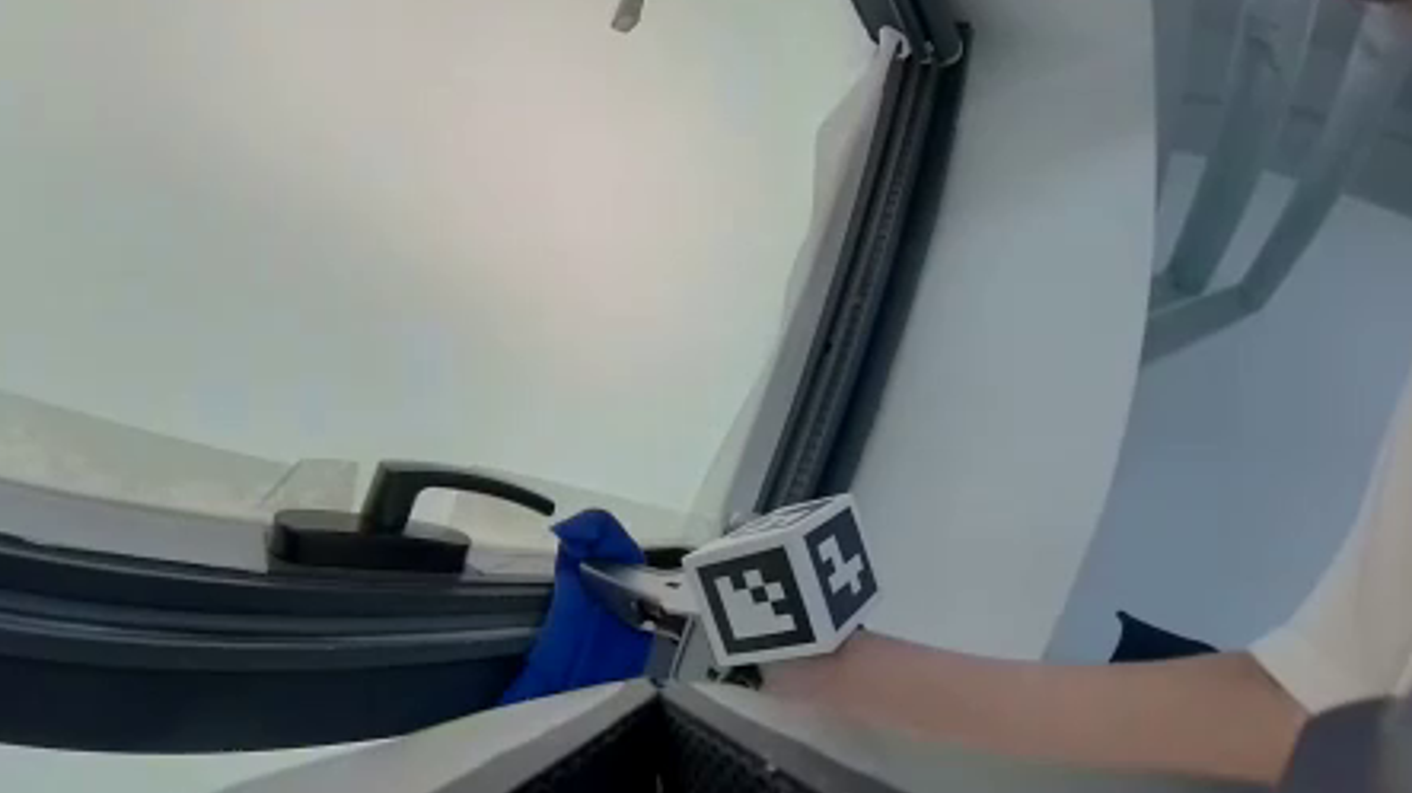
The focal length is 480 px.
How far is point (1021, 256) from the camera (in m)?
0.454
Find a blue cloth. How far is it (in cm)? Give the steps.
Pixel: (581, 648)
Opposite edges: (554, 609), (651, 639)
Apparent size = sqrt((651 - 554)^2 + (639 - 609)^2) = 102 px
Physical size ≈ 7.2 cm
Distance = focal length * physical size / apparent size = 480 * 7.2 / 102 = 33.9 cm
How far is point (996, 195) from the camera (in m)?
0.481
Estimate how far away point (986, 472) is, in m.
0.444
